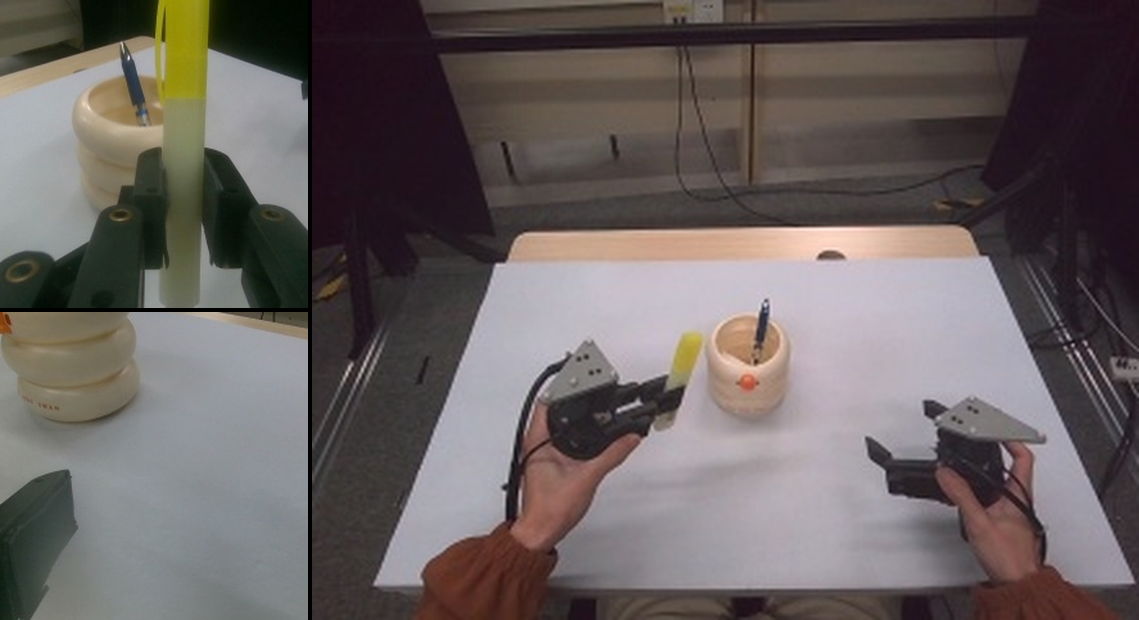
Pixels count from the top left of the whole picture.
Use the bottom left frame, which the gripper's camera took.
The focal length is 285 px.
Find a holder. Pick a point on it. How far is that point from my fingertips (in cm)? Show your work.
Where the fingertips would meet: at (194, 479), depth ≈ 11.2 cm
Holder: at (70, 365), depth ≈ 19.3 cm
Forward = object depth - fingertip depth = 19.3 - 11.2 = 8.1 cm
Right of the fingertips ≈ -7.8 cm
Down from the fingertips ≈ -7.3 cm
Straight-line distance = √(forward² + right² + down²) = √(8.1² + (-7.8)² + (-7.3)²) = 13.4 cm
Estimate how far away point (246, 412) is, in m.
0.242
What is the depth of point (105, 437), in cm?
21.9
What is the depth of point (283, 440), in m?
0.215
